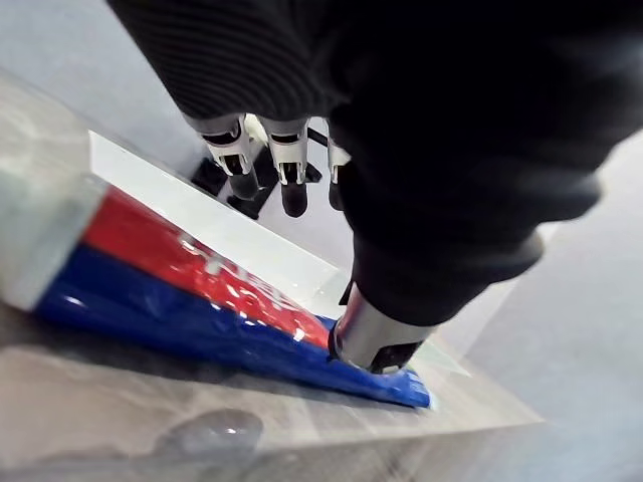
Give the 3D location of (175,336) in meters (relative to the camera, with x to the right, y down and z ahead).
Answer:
(-0.048, 0.027, 0.095)

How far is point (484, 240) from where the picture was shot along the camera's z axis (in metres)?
0.059

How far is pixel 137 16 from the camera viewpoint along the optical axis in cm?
6.2

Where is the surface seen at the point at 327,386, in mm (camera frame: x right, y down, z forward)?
(-1, 64, 145)

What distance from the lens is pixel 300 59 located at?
6.9cm

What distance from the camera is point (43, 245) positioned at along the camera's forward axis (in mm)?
73

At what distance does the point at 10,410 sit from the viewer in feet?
0.196

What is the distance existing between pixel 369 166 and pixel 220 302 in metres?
0.068

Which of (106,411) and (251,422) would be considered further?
(251,422)

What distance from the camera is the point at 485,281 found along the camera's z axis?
6.7 centimetres

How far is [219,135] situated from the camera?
0.397 ft

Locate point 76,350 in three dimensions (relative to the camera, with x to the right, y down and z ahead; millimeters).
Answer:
(-69, 27, 83)

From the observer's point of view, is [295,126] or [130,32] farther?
[295,126]

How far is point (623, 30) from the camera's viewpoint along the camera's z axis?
0.037m

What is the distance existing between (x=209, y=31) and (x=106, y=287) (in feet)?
0.225

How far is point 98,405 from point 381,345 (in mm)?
74

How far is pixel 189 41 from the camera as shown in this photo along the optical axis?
0.225ft

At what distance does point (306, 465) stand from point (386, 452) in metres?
0.063

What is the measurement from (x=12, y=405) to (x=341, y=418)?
0.374 feet

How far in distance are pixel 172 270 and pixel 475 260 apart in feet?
0.264

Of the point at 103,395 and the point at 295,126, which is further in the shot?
the point at 295,126
